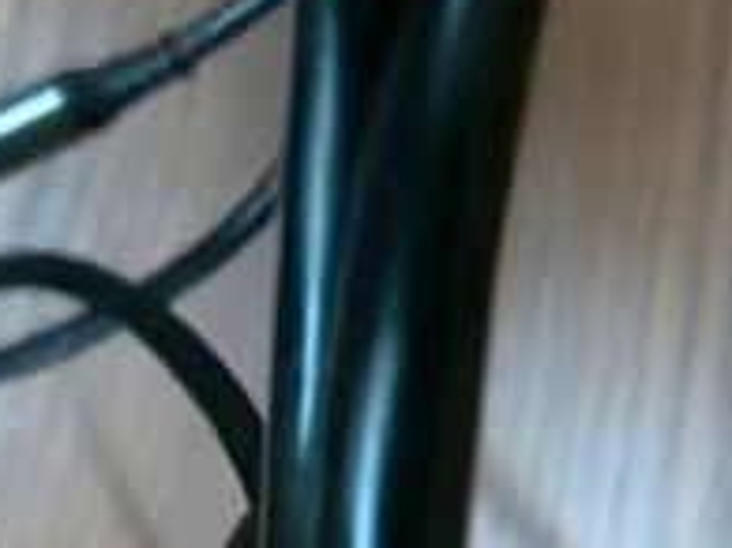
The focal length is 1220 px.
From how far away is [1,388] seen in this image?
279 mm

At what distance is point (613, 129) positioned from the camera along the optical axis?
259 millimetres

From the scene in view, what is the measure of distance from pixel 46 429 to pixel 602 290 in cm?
12.8

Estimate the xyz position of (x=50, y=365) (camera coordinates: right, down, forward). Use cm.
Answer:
(-7.1, 2.0, 27.7)

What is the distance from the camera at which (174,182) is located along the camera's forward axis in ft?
0.883

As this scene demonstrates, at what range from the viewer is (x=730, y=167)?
10.15 inches

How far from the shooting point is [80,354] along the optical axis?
27.6 centimetres

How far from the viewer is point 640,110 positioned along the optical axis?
25.8 centimetres

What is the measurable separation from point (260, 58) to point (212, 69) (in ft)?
0.037

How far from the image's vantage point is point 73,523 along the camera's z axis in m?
0.282

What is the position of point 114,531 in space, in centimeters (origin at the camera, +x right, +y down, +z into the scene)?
(-5.7, 5.7, 28.2)

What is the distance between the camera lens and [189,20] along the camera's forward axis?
0.264 metres

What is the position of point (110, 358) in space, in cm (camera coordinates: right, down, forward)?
(-5.7, 1.8, 27.6)

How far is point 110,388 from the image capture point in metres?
0.277
